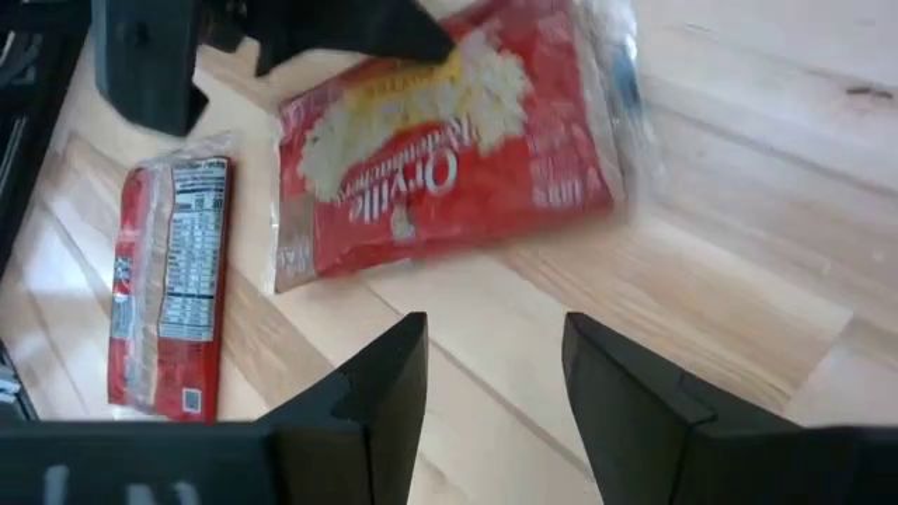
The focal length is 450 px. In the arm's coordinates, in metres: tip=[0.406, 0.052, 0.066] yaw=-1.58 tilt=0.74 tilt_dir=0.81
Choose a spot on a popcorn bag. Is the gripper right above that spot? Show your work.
Popcorn bag: at (451, 155)
Where the gripper would land: (583, 324)
Error right in the picture ≈ -0.046 m
Error up in the picture ≈ 0.067 m
Picture right, in the arm's axes = (cos(yaw), sin(yaw)) = (cos(-1.58), sin(-1.58)) = (-0.009, -1.000)
Picture up, in the arm's axes = (-sin(yaw), cos(yaw)) = (1.000, -0.009)
Move = error right × picture right + error up × picture up = -0.046 × (-0.009, -1.000) + 0.067 × (1.000, -0.009) = (0.067, 0.045) m
Target = tip + move = (0.406, 0.052) + (0.067, 0.045) = (0.473, 0.097) m
Length of the move = √(0.067² + 0.045²) = 0.081 m
Lined up (within 0.02 m)? 0.081 ≥ 0.02, so no
